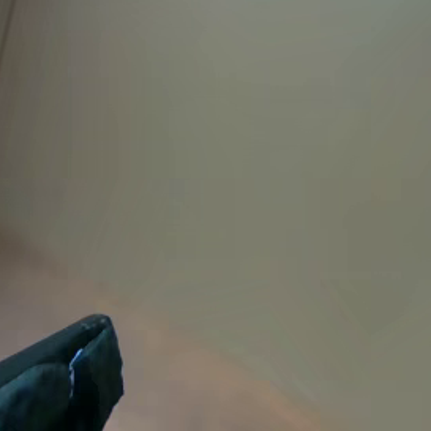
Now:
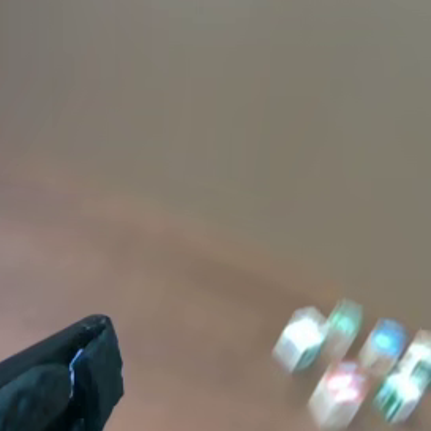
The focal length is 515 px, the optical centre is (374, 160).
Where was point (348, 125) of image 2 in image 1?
[414, 326]
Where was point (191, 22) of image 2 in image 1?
[263, 218]
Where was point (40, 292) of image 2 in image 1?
out of view
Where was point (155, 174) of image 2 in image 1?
[229, 344]
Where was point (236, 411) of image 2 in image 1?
out of view
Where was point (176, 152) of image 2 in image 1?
[248, 328]
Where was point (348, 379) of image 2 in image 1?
out of view
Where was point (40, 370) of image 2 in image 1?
on the gripper
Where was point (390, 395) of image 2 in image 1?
out of view
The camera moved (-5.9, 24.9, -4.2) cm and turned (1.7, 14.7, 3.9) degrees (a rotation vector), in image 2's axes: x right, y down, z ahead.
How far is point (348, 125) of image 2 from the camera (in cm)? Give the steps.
In image 1: (414, 326)
Lens distortion: small
Corrected for the turn = (414, 326) rotated by (-1.7, -14.7, -3.9) degrees = (293, 346)
Shift in y = 346 - 125 = 221 px
Pixels from centre = 346 - 160 = 186 px
Depth = (focal length * move down - pixels from centre * move ahead) / shift = (515 * 24.9 - 186 * (-4.2)) / 221 = (12823.5 - (-781.2)) / 221 = 13604.7 / 221 = 61.6 cm
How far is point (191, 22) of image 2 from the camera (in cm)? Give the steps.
In image 1: (263, 218)
Lens distortion: small
Corrected for the turn = (263, 218) rotated by (-1.7, -14.7, -3.9) degrees = (118, 253)
Shift in y = 253 - 22 = 231 px
Pixels from centre = 253 - 160 = 93 px
Depth = (focal length * move down - pixels from centre * move ahead) / shift = (515 * 24.9 - 93 * (-4.2)) / 231 = (12823.5 - (-390.6)) / 231 = 13214.1 / 231 = 57.2 cm
